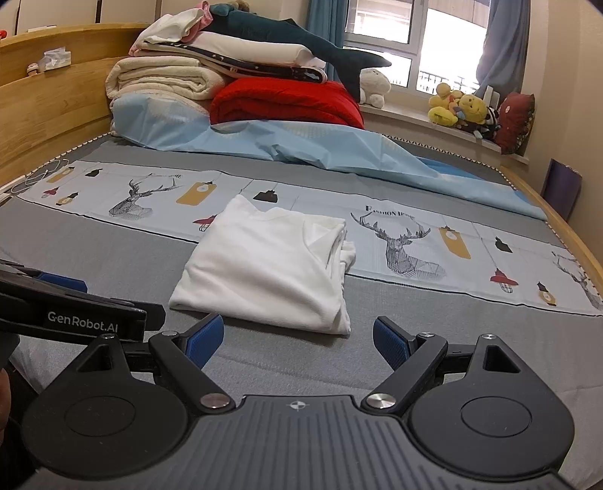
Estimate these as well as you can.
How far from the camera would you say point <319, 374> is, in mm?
306 millimetres or so.
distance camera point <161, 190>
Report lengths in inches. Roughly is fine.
I'd say 26 inches.
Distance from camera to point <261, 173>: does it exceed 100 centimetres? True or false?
false
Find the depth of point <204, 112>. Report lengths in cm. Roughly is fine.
Roughly 96 centimetres.
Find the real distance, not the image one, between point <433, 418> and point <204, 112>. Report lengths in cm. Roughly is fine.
It's about 115 centimetres.
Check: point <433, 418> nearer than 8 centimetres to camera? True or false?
true
